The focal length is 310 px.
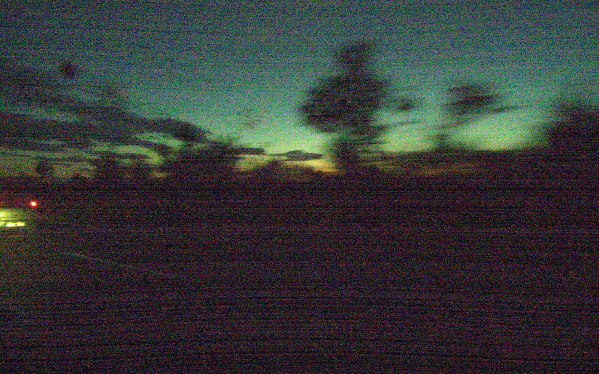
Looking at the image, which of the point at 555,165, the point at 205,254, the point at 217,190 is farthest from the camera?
the point at 217,190

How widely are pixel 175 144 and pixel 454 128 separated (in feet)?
73.9

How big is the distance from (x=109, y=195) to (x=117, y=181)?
1.92 metres

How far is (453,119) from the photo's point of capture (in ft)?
47.8

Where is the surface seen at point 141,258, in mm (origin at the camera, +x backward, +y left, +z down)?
(-7391, 3820, 1520)

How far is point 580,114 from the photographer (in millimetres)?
11619

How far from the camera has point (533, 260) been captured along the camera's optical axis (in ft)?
23.5

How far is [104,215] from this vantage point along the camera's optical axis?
22156 mm

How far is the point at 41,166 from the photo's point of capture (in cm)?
4123

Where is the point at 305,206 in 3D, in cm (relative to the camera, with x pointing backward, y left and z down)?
(-1863, -37, 81)

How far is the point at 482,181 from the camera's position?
14074 mm

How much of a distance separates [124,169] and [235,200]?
17.2 metres

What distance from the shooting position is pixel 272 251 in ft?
27.3

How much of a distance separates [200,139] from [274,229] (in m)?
13.4

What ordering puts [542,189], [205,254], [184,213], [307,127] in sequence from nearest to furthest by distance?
[205,254] < [542,189] < [184,213] < [307,127]

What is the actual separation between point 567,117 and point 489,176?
11.3ft

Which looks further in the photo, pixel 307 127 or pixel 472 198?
pixel 307 127

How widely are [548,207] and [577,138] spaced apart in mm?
2752

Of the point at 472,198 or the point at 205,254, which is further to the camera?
the point at 472,198

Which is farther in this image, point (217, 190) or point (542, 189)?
point (217, 190)

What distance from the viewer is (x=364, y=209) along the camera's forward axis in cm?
1648

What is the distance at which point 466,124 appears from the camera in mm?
15078

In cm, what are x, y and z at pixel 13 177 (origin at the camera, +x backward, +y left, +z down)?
(-4849, 4531, -227)
